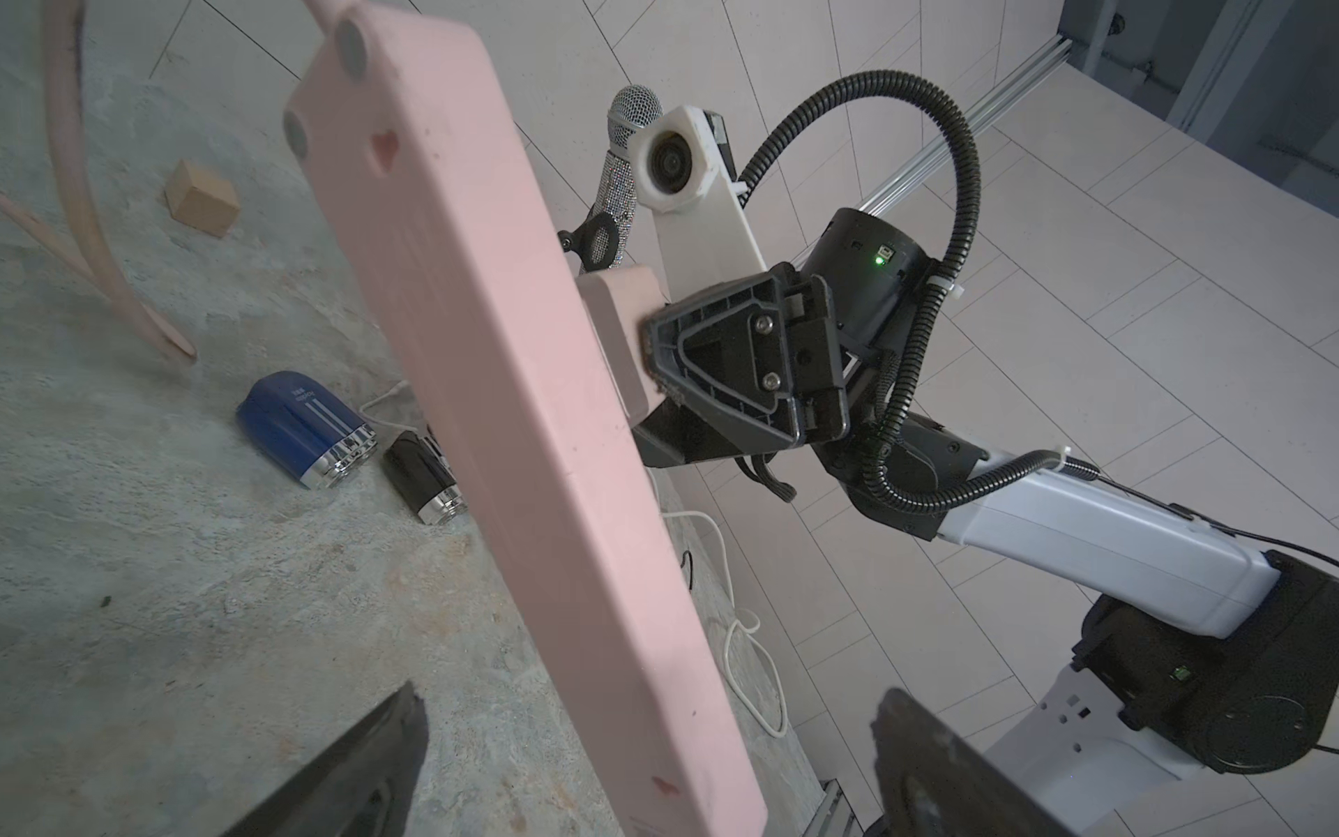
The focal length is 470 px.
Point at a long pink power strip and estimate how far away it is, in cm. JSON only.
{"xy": [397, 120], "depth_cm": 8.4}
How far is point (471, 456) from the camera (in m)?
0.12
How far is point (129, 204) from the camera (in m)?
0.30
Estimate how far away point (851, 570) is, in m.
0.82
